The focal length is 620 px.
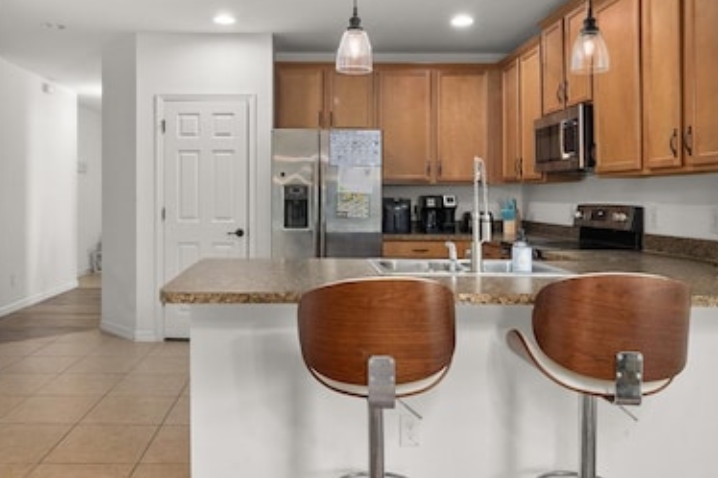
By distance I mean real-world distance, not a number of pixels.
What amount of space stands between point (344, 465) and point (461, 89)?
390 centimetres

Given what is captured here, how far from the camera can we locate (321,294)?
1.90m

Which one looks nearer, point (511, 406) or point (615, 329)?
point (615, 329)

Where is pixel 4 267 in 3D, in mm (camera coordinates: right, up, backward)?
(-3749, -305, -6270)

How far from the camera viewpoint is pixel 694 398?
2522 mm

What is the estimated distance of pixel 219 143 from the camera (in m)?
5.08

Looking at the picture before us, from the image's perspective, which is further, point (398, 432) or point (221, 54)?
point (221, 54)

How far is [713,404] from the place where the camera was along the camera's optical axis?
99.5 inches

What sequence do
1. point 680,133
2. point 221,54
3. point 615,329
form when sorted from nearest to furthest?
1. point 615,329
2. point 680,133
3. point 221,54

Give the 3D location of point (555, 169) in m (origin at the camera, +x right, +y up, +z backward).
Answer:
(1.29, 0.47, -4.27)

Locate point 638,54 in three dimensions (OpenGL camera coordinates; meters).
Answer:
(1.41, 0.95, -3.29)

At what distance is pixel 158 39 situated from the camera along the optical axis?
16.3 ft

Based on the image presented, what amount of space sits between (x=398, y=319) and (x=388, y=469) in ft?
2.85

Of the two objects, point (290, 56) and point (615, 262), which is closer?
point (615, 262)

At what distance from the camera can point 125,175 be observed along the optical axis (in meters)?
5.14

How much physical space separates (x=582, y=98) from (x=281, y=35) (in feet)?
8.14

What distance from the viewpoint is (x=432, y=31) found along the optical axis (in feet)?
16.6

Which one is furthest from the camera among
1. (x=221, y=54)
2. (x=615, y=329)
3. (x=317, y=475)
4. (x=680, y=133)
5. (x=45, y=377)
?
(x=221, y=54)

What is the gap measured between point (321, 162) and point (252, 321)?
269 cm

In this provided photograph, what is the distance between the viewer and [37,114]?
682 cm

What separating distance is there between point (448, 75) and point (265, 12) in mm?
1814

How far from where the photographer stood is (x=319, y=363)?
1.93m

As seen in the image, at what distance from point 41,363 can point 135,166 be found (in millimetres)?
1718
